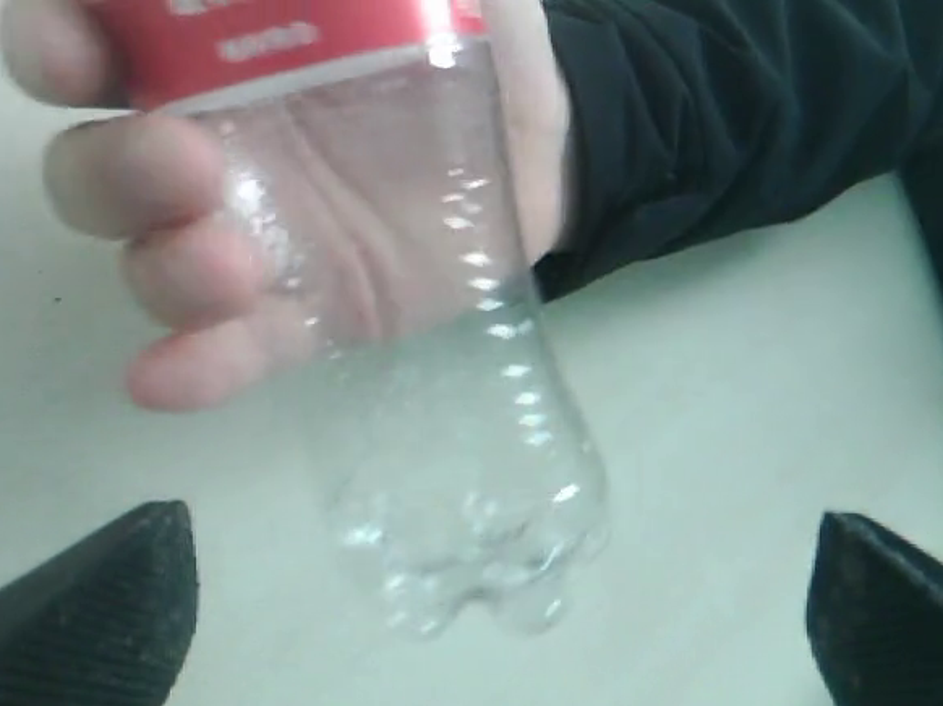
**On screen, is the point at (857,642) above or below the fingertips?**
below

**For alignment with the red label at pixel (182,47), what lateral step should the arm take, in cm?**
5.3 left

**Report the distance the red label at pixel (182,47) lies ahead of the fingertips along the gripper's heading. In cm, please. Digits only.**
3.5

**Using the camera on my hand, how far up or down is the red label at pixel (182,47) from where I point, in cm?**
7.2 up

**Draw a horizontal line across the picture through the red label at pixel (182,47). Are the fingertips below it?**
yes

